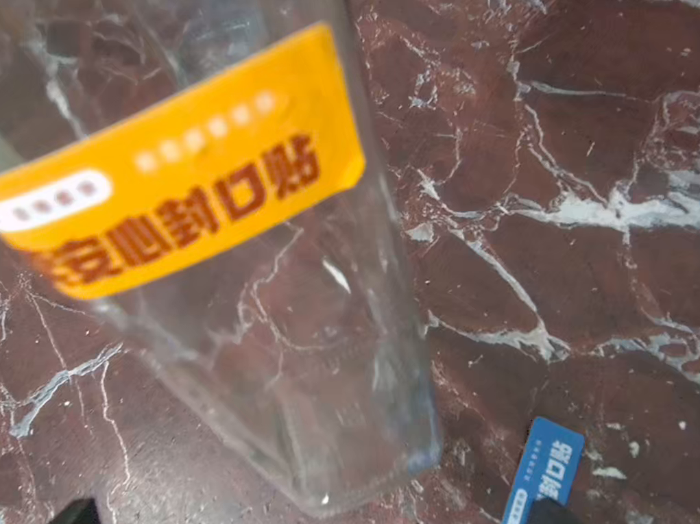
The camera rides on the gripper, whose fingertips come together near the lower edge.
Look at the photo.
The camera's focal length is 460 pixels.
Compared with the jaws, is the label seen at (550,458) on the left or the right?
right
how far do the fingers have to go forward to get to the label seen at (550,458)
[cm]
about 8.0 centimeters
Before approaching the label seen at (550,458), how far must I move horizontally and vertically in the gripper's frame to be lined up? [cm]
right 10.2 centimeters, then down 7.1 centimeters
